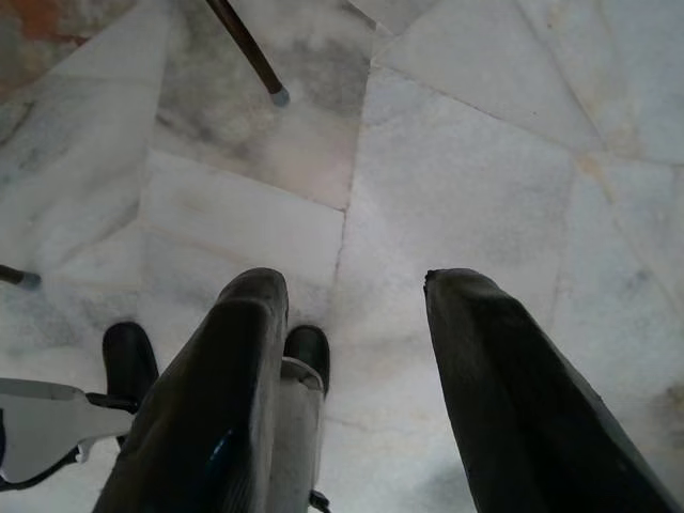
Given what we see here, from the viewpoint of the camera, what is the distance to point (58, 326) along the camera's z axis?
0.647m

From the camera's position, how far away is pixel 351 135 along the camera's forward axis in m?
0.644

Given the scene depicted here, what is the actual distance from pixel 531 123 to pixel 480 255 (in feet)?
0.701

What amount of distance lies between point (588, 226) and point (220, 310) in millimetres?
686

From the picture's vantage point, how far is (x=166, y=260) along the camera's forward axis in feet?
2.115

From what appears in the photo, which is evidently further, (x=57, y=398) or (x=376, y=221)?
(x=376, y=221)

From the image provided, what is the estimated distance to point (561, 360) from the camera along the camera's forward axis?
0.064 m

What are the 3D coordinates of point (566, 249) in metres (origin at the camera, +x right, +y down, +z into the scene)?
(0.338, -0.001, 0.636)

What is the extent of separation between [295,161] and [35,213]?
404 millimetres

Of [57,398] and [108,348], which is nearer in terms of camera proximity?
[57,398]

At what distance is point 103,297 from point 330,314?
13.50 inches

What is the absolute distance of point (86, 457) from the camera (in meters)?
0.449

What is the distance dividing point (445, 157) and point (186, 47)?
16.76 inches

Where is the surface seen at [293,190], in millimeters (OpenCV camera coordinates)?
(-69, -89, 644)

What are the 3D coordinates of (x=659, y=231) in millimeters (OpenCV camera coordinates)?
(475, -28, 632)

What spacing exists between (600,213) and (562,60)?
237mm

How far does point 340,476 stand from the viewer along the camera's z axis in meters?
0.631

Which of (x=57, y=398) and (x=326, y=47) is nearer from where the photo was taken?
(x=57, y=398)

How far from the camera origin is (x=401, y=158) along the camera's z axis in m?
0.642

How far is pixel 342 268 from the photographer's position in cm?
63.9

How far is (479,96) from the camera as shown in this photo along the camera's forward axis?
64.4 centimetres
